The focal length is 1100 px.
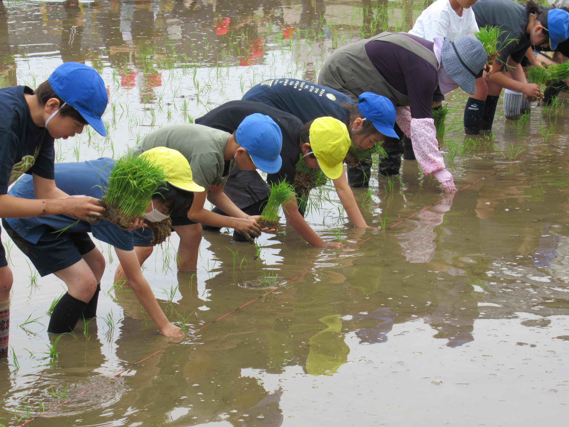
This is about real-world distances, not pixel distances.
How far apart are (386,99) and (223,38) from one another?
1015 centimetres

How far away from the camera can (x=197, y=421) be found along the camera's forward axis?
147 inches

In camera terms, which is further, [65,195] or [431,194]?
[431,194]

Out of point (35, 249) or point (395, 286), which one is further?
point (395, 286)

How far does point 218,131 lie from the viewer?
580 centimetres

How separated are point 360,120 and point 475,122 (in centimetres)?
420

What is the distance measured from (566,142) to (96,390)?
7360 mm

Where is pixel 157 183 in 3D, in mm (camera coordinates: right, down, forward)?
(-517, -122, 4484)

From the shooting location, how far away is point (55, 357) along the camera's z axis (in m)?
4.61

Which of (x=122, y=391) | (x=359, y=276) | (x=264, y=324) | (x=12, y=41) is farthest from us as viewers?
(x=12, y=41)

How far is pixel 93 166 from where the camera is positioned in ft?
16.8

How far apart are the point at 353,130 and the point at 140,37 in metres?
9.98

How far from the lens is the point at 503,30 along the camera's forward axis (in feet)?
31.6

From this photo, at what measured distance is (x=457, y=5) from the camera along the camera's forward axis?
8797mm

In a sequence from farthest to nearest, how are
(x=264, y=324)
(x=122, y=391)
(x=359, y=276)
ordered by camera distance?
1. (x=359, y=276)
2. (x=264, y=324)
3. (x=122, y=391)

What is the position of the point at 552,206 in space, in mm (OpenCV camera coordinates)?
(1873, -51, 7719)

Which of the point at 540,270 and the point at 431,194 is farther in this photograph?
the point at 431,194

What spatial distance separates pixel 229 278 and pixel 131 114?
451cm

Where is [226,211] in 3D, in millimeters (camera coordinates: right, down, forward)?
(-329, -11, 6273)

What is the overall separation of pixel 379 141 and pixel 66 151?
2838 mm

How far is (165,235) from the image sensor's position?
5.65m

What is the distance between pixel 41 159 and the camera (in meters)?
4.57

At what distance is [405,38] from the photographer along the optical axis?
8.02 meters
